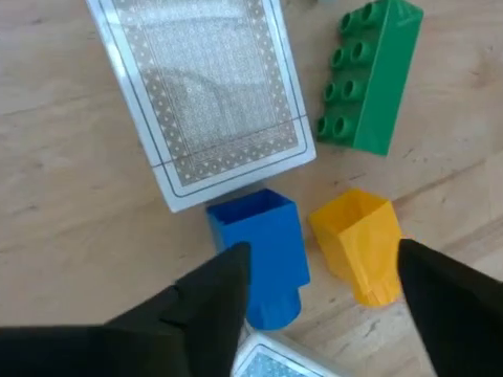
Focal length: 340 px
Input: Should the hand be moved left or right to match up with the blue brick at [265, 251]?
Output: left
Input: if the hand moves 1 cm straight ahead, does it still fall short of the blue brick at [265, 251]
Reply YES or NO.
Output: YES
